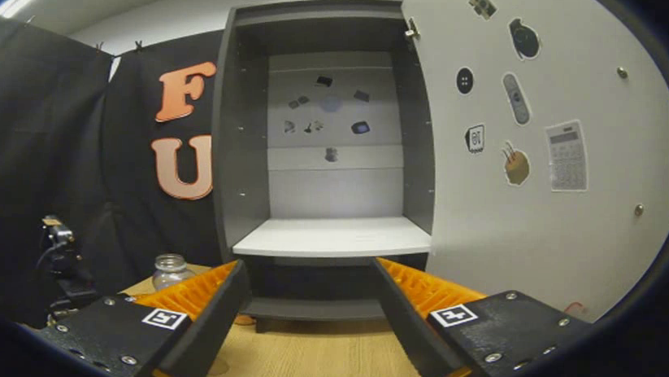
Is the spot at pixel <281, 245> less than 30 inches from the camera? Yes
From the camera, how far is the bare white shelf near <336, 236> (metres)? The camera is 0.522 metres from the bare white shelf near <336, 236>.
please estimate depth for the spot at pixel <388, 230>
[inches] Close to 21.4 inches.
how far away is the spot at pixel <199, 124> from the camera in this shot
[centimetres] Looks like 81.2 centimetres.
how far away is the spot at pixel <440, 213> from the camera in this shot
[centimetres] It's roughly 38.1 centimetres from the lens.
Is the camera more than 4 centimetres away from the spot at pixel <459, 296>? Yes
